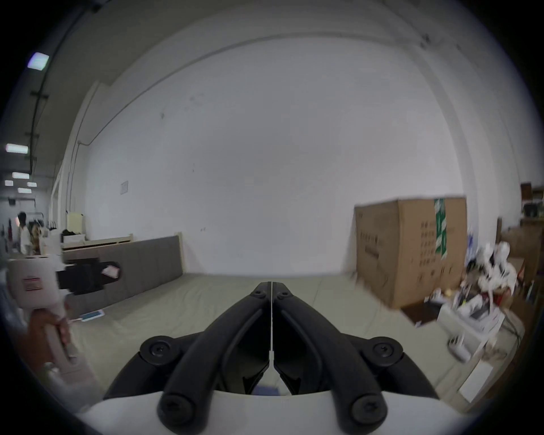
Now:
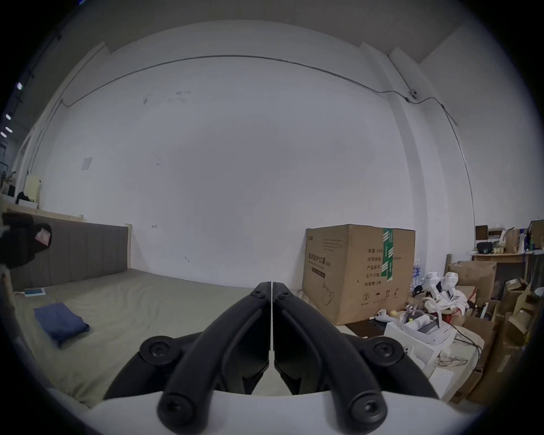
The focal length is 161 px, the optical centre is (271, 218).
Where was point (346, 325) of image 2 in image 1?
[402, 308]
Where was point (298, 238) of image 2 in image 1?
[347, 217]
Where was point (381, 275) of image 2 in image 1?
[435, 252]
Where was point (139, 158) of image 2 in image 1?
[173, 170]
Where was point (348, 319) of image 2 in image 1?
[404, 301]
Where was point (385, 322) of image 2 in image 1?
[439, 305]
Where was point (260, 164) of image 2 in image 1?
[294, 147]
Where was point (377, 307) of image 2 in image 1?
[432, 286]
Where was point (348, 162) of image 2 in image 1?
[384, 128]
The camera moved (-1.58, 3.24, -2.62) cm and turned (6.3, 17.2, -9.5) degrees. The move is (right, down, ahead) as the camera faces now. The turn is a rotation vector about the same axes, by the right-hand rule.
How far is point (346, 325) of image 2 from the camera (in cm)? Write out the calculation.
Same point in image 1: (402, 308)
Lens distortion: too large to triangulate
Estimated depth ≈ 61.0 cm
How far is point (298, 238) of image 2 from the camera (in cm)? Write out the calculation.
Same point in image 1: (347, 217)
Lens distortion: small
Corrected for the turn = (347, 217) rotated by (-6.3, -17.2, 9.5) degrees = (292, 242)
Parallax in x = 292 − 298 = -6 px, too small to triangulate
Estimated depth ≈ 126.9 cm
